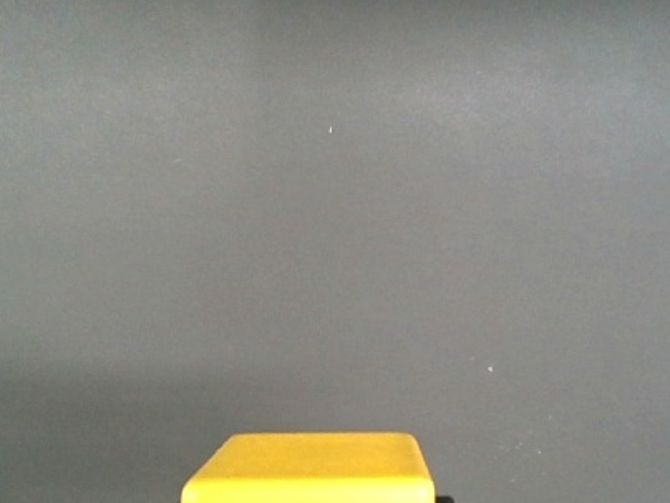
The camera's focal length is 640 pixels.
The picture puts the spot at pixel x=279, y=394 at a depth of 0.536 meters.
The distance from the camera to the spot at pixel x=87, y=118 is 0.527 meters.
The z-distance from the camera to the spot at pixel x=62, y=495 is 0.551 meters.
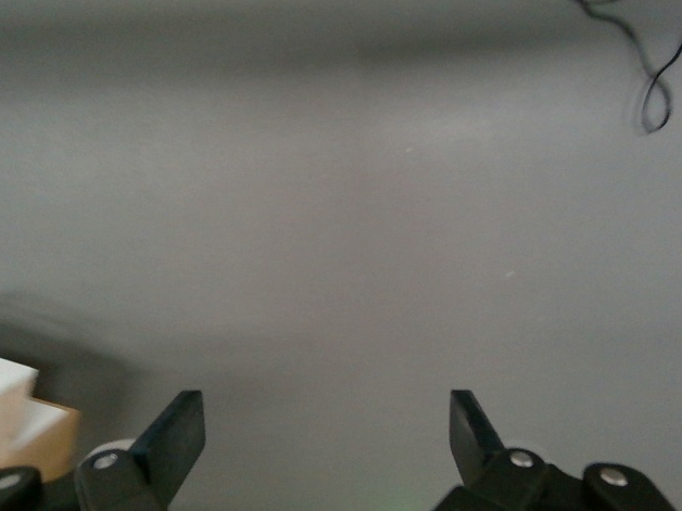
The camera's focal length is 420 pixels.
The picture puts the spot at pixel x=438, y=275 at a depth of 0.617 meters.
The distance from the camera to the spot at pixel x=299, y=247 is 0.616 meters.
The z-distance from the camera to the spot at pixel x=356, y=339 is 0.633 meters.
